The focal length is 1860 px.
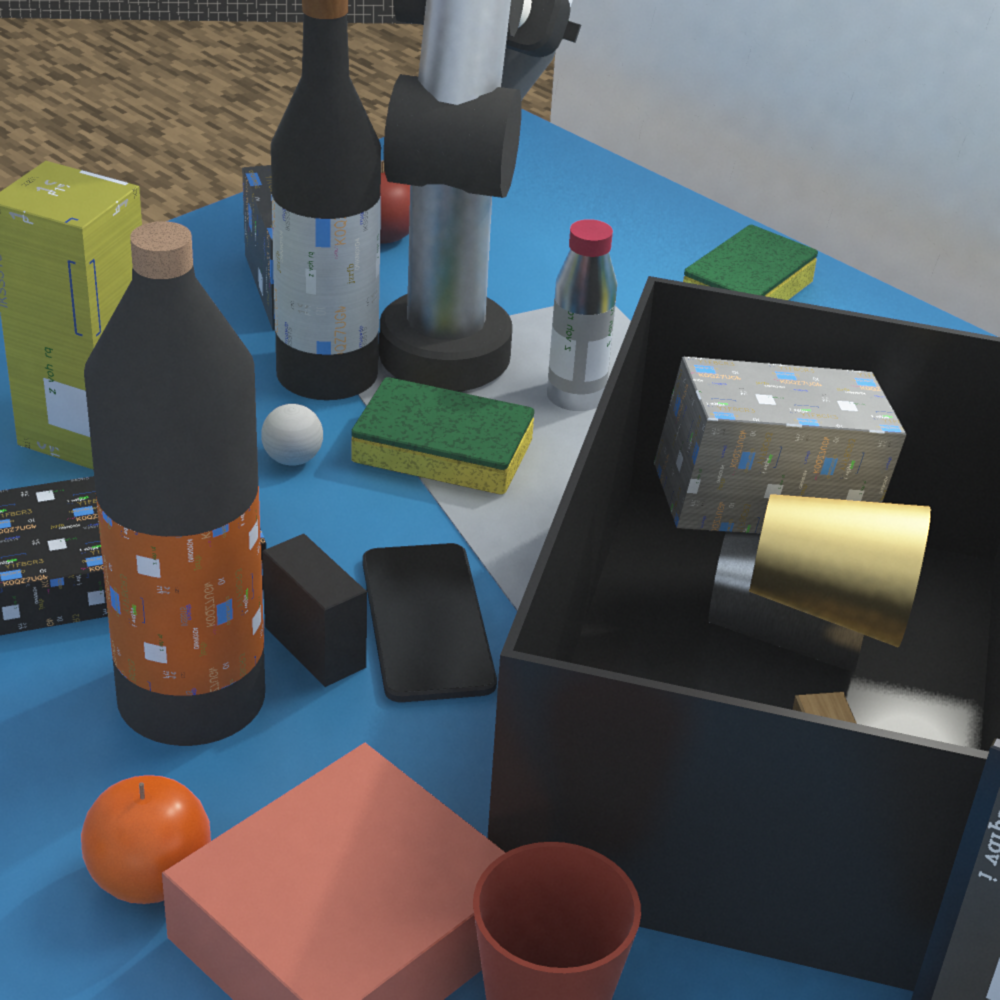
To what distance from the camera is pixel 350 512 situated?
1.260 metres

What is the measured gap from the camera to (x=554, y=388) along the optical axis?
1.366 metres

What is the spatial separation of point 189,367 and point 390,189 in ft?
2.003

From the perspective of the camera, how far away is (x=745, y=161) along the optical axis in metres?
1.731

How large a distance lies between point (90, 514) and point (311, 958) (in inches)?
15.50

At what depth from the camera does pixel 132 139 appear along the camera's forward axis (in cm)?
337.9

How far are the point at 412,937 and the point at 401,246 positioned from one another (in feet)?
2.528

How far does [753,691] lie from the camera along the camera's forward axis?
1.132m

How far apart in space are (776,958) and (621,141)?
104.7 centimetres

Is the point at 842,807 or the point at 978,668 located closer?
the point at 842,807

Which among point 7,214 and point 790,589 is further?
point 7,214

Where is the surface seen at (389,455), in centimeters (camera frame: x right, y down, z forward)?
(-7.7, -3.1, 128.7)

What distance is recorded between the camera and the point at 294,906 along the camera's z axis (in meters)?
0.921

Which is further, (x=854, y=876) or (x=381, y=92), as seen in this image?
(x=381, y=92)

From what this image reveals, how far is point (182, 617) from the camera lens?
1.018m

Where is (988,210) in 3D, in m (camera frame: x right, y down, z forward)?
(0.411, -0.243, 1.562)

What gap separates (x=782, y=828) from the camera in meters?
0.917
